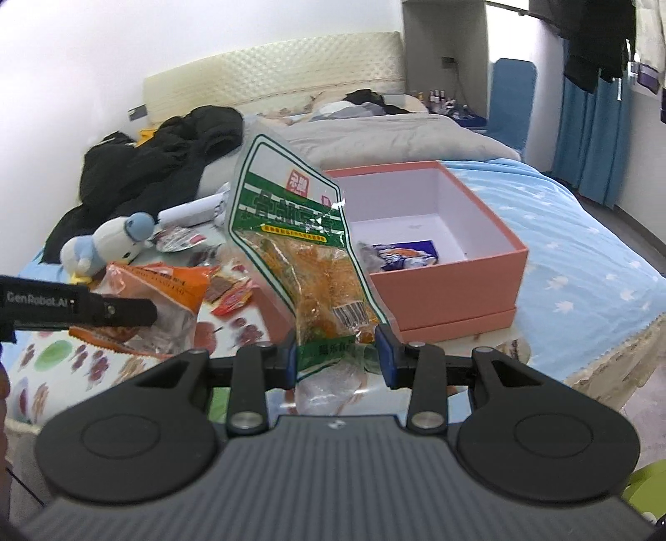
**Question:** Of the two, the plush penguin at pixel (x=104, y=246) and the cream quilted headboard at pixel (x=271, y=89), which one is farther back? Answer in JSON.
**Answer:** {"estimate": "cream quilted headboard"}

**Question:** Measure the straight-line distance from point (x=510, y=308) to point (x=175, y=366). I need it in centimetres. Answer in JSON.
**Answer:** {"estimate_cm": 35.9}

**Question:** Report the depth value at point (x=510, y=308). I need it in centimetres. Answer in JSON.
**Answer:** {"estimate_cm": 32.8}

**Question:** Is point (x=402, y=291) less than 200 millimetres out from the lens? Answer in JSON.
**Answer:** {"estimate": false}

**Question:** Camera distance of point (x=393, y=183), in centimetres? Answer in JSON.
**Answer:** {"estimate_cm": 58.4}

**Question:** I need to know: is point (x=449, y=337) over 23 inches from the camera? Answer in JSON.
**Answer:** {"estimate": false}

